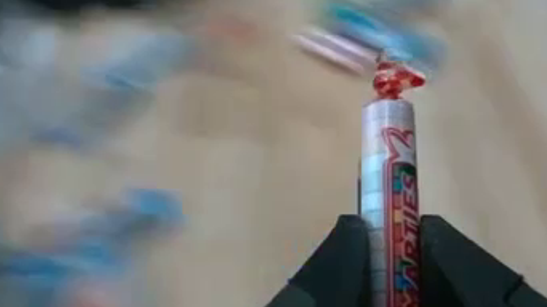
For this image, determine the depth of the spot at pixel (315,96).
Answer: 40.6cm.
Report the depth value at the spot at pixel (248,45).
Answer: 49.3cm.
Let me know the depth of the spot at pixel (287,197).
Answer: 34.1cm.
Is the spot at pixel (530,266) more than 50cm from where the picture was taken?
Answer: No.
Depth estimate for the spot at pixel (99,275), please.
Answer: 33.8cm.
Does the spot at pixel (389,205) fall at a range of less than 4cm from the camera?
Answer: No.
